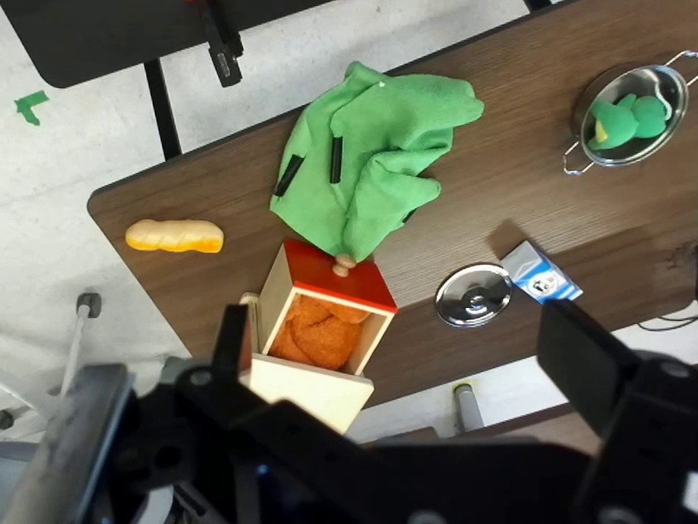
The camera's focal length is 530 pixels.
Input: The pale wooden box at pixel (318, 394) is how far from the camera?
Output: ~59.3 centimeters
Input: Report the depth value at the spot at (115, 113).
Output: ~117.5 centimeters
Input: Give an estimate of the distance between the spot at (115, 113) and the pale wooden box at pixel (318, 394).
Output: ~90.6 centimeters
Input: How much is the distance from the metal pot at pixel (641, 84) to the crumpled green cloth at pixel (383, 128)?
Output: ~25.1 centimeters
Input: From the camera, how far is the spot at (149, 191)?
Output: ~53.1 centimeters
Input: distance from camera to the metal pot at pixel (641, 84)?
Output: ~53.4 centimeters
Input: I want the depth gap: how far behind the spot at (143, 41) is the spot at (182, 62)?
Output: ~68.7 centimeters
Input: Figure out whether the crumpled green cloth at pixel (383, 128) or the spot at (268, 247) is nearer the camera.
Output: the crumpled green cloth at pixel (383, 128)
